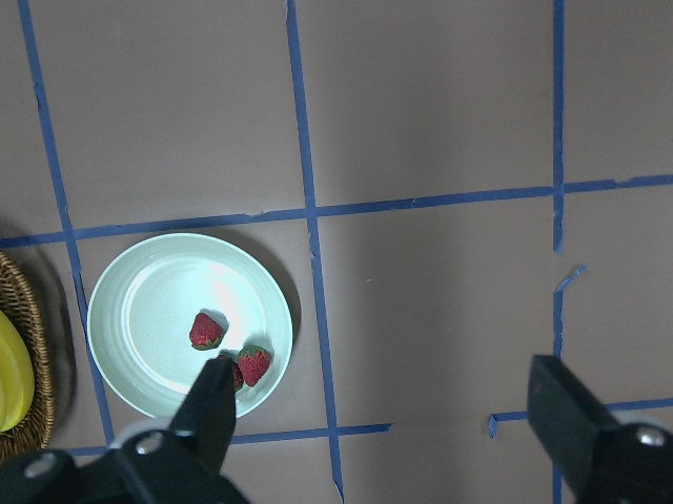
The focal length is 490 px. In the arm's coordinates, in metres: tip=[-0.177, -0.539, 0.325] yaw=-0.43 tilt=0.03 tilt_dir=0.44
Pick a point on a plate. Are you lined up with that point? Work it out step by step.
Plate: pixel (146, 315)
Where the gripper would land: (357, 229)
Gap right in the image ≈ -0.212 m
Gap up in the image ≈ -0.081 m
Image right, in the arm's axes = (cos(yaw), sin(yaw)) = (cos(-0.43), sin(-0.43)) = (0.909, -0.417)
Image up, in the arm's axes = (-sin(yaw), cos(yaw)) = (0.417, 0.909)
Move = gap right × image right + gap up × image up = -0.212 × (0.909, -0.417) + (-0.081) × (0.417, 0.909) = (-0.226, 0.015) m
Goal = tip + move = (-0.177, -0.539) + (-0.226, 0.015) = (-0.403, -0.524) m
Length of the move = √((-0.226)² + 0.015²) = 0.226 m
Lined up (within 0.02 m)? 0.226 ≥ 0.02, so no
